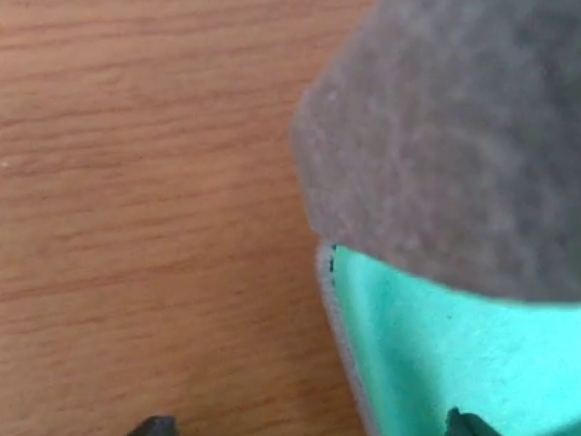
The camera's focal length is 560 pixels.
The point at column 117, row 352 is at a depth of 9.7cm.
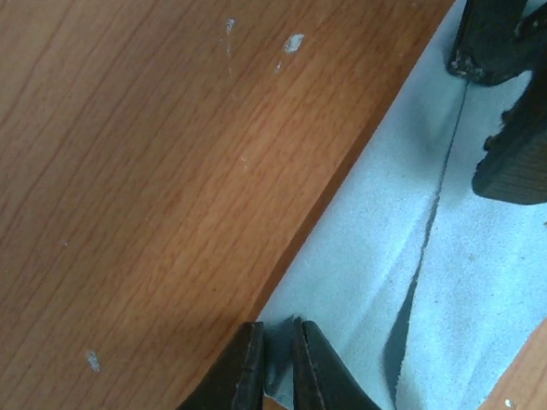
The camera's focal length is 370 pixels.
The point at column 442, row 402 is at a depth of 9.2cm.
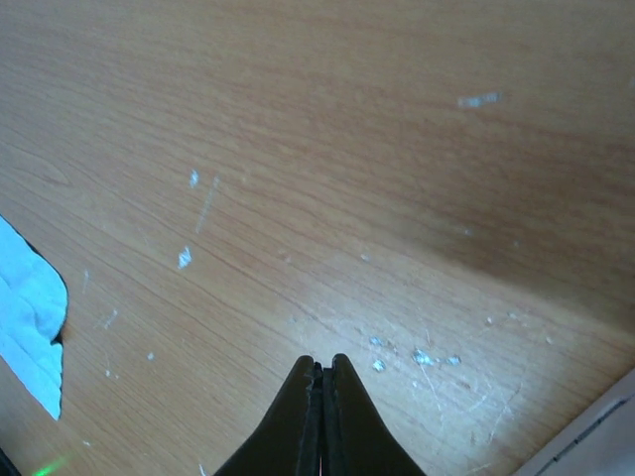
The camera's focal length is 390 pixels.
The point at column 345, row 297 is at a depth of 13.7cm.
